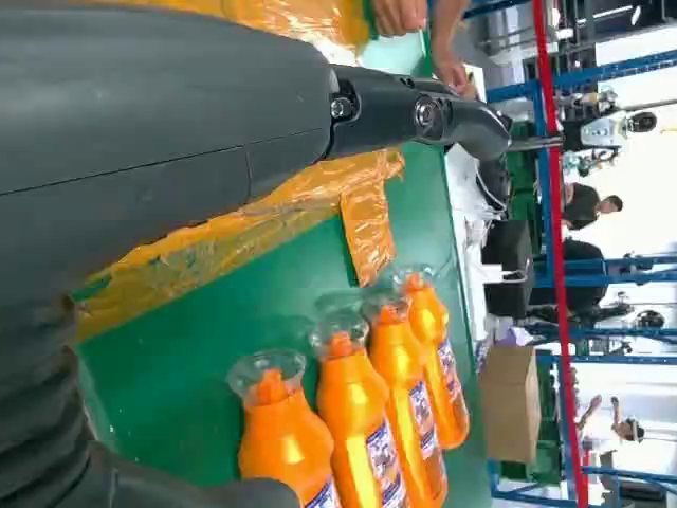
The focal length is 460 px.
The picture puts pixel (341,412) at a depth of 452 mm.
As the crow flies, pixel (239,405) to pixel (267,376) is 49 mm.
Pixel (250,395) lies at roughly 368 mm from the camera.
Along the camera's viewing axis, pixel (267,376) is 368 mm out.
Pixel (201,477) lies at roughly 354 mm from the camera.
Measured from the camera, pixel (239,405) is 394 mm away.
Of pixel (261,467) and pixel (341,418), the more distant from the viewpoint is pixel (341,418).
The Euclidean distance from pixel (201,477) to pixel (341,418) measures 145 mm.
